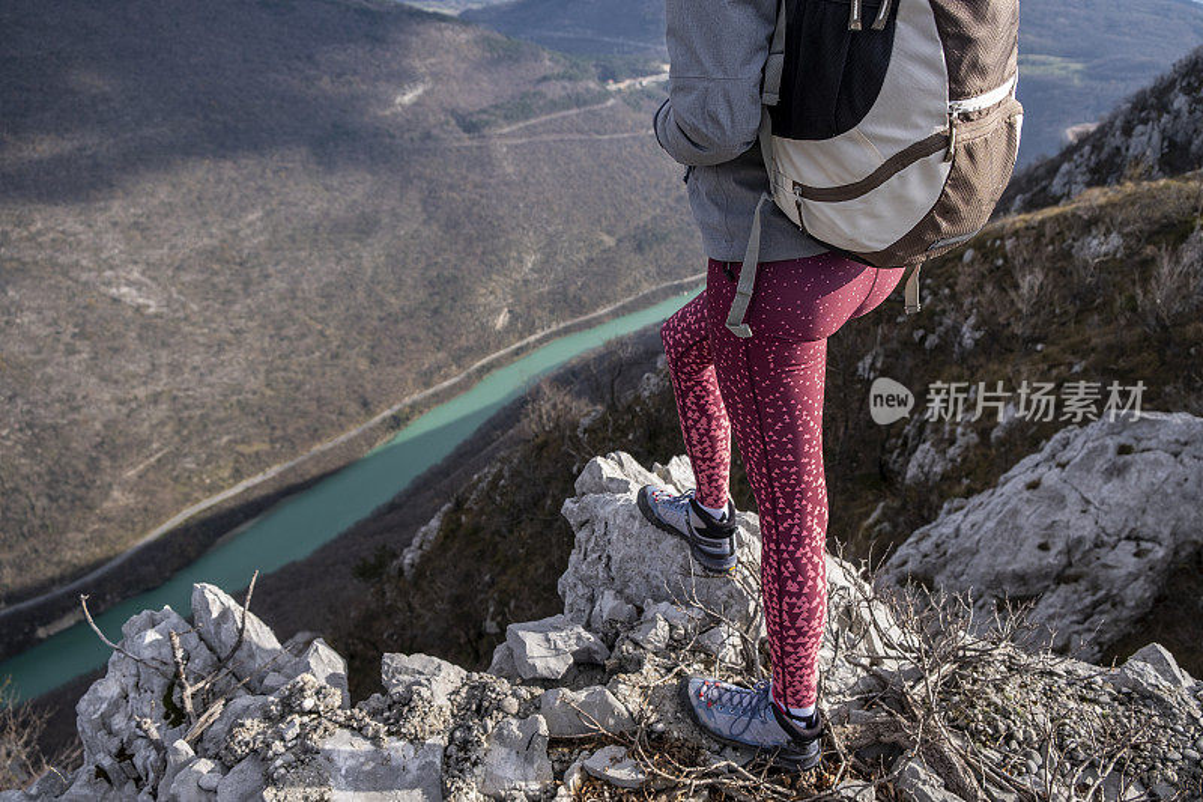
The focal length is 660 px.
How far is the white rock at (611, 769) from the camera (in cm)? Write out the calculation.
Endpoints: (583, 768), (643, 768)
Physical size: about 27.5 cm
Size in pixels = 643 - 583 = 60 px
Depth = focal length * physical size / size in pixels = 660 * 27.5 / 60 = 302.5 cm
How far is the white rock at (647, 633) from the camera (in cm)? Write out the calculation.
Endpoints: (639, 645), (665, 619)
Physical size: about 22.0 cm
Size in pixels = sqrt((665 - 639)^2 + (645 - 619)^2) = 37 px
Depth = focal length * physical size / size in pixels = 660 * 22.0 / 37 = 392.4 cm
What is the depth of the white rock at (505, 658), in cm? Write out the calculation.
Endpoints: (505, 641), (505, 678)
Physical size: about 25.1 cm
Size in pixels = 678 - 641 = 37 px
Depth = focal length * physical size / size in pixels = 660 * 25.1 / 37 = 447.7 cm
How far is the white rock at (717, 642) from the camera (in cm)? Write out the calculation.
Endpoints: (696, 644), (743, 645)
Physical size: about 26.5 cm
Size in pixels = sqrt((743 - 696)^2 + (645 - 644)^2) = 47 px
Depth = focal length * physical size / size in pixels = 660 * 26.5 / 47 = 372.1 cm
